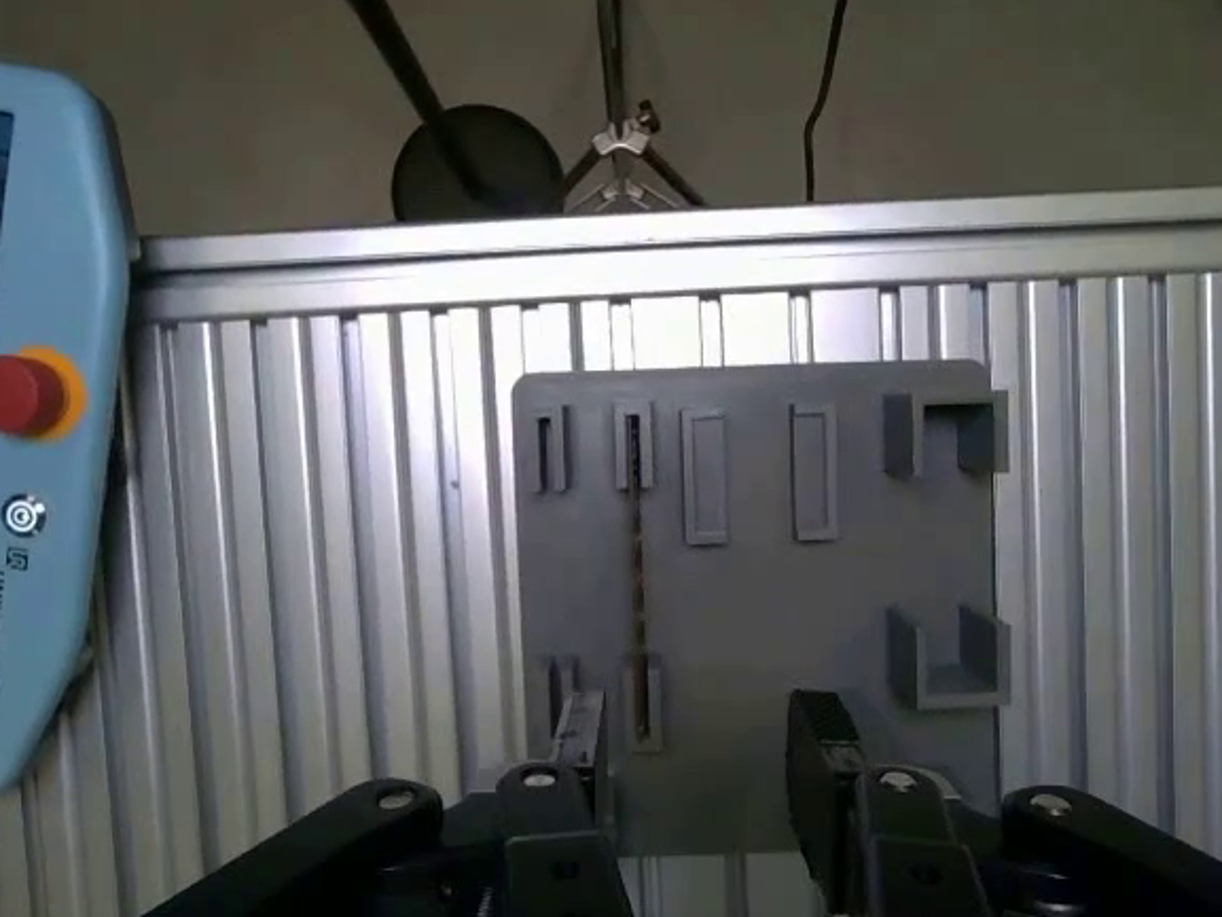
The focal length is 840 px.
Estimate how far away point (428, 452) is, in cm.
36.9
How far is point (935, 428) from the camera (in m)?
0.362
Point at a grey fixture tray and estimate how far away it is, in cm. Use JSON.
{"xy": [759, 585], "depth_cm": 36.5}
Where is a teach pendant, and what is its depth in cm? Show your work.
Pixel: (39, 265)
Endpoints: (46, 73), (46, 727)
Span in the image = 727 − 73 = 654 px
True span ≈ 26.1 cm
Depth = focal length × true span ÷ span in the image = 840 × 26.1 ÷ 654 = 33.5 cm
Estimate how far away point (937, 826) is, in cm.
9.6
